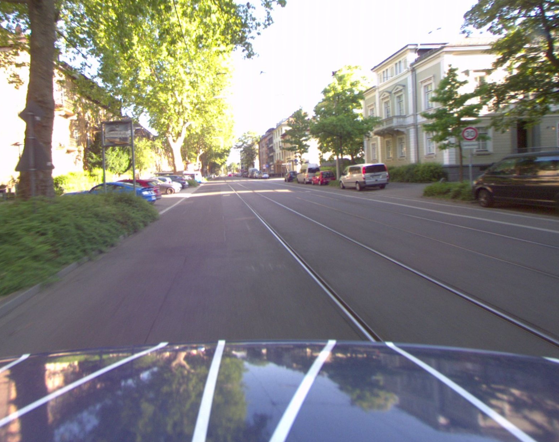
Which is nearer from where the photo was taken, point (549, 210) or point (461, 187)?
point (549, 210)

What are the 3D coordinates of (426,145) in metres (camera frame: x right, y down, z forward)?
(11.60, -6.29, 28.34)

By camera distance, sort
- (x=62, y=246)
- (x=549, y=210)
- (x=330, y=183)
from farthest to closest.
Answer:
1. (x=330, y=183)
2. (x=549, y=210)
3. (x=62, y=246)

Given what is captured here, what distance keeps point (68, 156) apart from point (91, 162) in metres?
4.48

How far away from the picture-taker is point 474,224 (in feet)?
33.6

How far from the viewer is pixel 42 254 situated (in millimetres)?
4803

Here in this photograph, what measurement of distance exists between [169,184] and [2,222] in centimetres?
2354

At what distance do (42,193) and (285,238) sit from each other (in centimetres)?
623

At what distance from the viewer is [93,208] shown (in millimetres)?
8350

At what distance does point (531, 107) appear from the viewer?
2138 centimetres

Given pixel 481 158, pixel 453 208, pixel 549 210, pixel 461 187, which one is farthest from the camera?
pixel 481 158

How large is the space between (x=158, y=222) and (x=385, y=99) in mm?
28452

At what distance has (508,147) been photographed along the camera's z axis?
26505 millimetres

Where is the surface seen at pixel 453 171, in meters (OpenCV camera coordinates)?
(12.31, -3.76, 26.04)

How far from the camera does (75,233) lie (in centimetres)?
610

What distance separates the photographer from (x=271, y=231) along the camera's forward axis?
367 inches

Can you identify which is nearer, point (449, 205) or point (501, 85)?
point (449, 205)

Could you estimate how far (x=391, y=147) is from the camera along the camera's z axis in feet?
110

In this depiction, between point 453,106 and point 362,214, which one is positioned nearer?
point 362,214

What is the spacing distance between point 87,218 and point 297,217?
727 centimetres

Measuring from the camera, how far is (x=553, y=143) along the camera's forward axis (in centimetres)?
2716

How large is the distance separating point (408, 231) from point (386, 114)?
1089 inches

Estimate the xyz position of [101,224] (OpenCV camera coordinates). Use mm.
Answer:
(-4301, 110, 7334)
